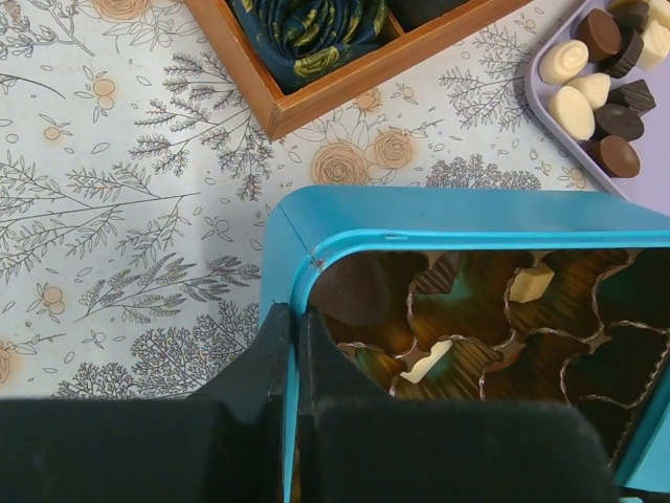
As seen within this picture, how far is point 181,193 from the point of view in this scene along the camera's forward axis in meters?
0.272

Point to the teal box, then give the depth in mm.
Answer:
[486, 220], 164 mm

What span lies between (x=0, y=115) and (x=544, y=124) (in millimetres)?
356

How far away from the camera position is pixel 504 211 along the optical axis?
7.07 inches

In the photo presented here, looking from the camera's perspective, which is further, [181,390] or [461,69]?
[461,69]

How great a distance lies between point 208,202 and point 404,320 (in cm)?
14.8

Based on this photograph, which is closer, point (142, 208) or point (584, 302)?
point (584, 302)

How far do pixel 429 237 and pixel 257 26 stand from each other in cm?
15.6

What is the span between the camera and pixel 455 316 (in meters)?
0.208

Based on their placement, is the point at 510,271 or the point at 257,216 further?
the point at 257,216

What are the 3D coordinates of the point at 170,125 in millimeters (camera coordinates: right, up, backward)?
(-103, 79, -275)

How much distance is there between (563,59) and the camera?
328 mm

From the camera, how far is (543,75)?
0.335 metres

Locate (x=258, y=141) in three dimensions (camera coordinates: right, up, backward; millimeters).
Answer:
(-50, 70, -287)

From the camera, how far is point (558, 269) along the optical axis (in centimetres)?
21.3

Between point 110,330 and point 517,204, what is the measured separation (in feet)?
0.737

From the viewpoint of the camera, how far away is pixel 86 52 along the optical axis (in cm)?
26.8

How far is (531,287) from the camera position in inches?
8.17
